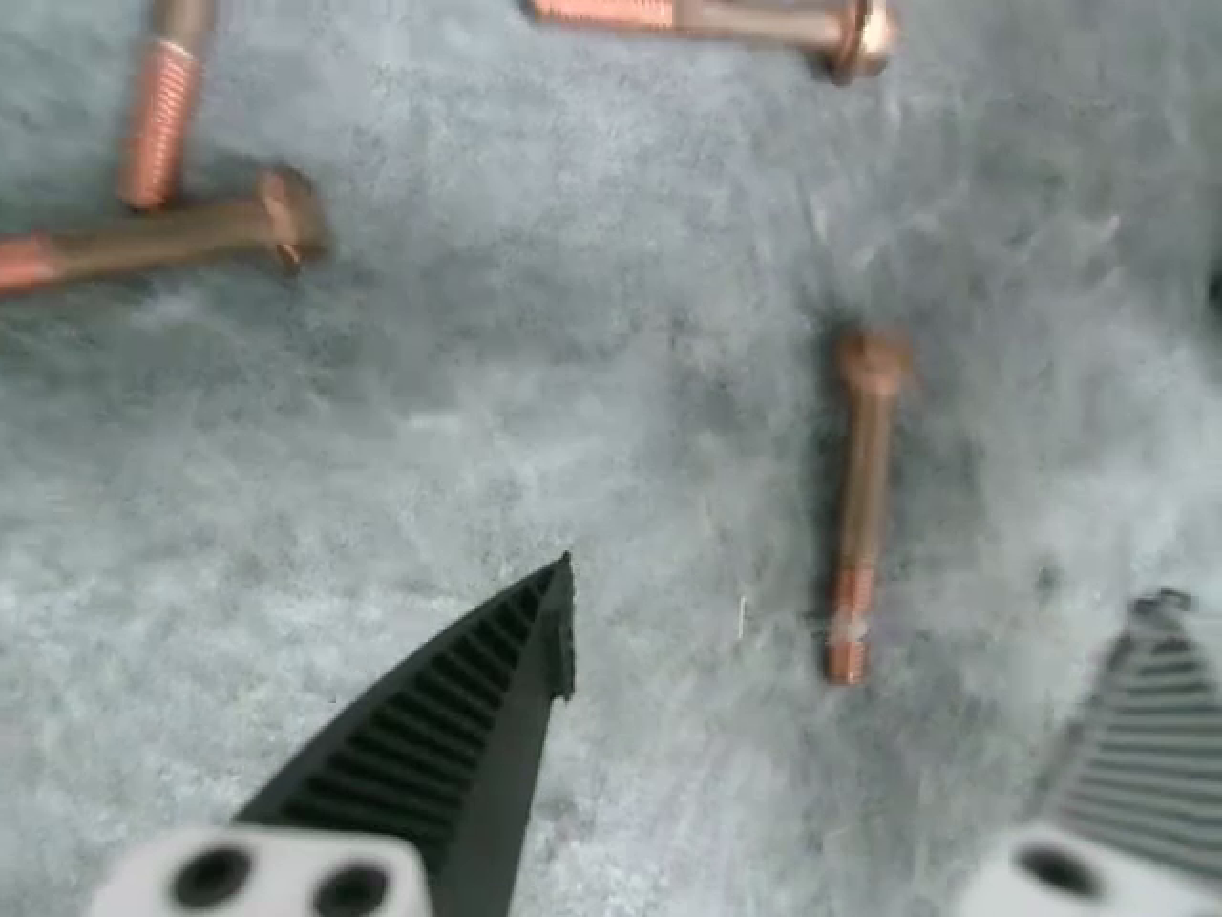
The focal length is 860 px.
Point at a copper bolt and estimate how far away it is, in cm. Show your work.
Position in the image: (858, 501)
Edges: (859, 681), (873, 334)
Apparent span = sqrt((873 - 859)^2 + (681 - 334)^2) = 347 px
Real span: about 7.5 cm
Depth = focal length * real span / apparent span = 860 * 7.5 / 347 = 18.6 cm
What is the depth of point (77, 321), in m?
0.16
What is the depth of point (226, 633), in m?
0.17
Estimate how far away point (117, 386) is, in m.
0.16
